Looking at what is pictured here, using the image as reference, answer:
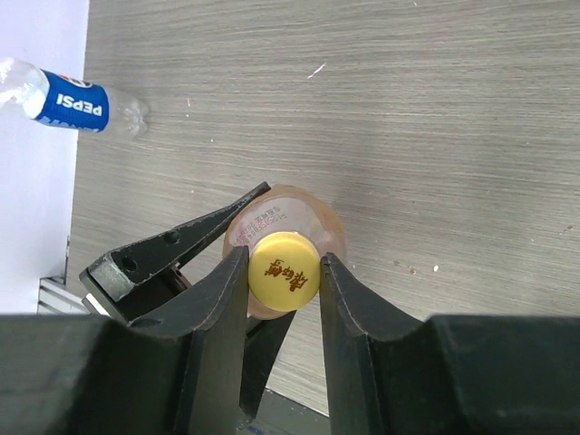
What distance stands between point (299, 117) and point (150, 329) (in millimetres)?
356

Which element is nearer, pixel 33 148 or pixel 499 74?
pixel 499 74

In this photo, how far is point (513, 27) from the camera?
299 millimetres

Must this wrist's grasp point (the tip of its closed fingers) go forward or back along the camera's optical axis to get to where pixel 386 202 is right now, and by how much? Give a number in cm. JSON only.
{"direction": "forward", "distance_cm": 20.4}

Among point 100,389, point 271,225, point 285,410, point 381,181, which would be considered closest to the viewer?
point 100,389

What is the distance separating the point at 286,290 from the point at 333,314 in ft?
0.14

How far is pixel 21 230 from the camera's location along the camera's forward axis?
598 millimetres

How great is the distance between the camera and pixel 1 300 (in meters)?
0.60

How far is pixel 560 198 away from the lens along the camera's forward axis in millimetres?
287

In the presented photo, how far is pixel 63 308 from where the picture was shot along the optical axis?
2.030ft

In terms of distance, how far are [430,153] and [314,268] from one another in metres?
0.24

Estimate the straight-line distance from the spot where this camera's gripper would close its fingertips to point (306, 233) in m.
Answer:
0.02

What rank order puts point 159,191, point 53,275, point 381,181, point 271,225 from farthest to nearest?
point 53,275
point 159,191
point 381,181
point 271,225

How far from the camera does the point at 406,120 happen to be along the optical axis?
343 millimetres

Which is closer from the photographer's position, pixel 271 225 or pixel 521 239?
pixel 271 225

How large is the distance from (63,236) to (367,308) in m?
0.73

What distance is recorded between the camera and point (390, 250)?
353 millimetres

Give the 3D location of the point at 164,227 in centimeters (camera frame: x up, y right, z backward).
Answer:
(-1.4, -17.9, -50.0)

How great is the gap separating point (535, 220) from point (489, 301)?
0.260 ft

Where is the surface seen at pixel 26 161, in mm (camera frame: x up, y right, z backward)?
(92, -439, -582)

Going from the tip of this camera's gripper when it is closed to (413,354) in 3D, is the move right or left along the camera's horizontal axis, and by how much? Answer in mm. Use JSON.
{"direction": "right", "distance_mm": 18}

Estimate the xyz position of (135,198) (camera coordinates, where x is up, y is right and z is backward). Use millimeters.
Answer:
(27, -232, -527)

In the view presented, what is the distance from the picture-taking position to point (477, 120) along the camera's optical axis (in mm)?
314

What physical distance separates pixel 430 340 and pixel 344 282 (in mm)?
67

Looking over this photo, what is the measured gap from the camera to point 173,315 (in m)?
0.08

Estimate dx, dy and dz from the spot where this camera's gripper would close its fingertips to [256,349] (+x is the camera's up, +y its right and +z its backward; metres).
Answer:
(-0.054, -0.016, -0.043)

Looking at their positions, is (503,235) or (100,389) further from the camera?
(503,235)
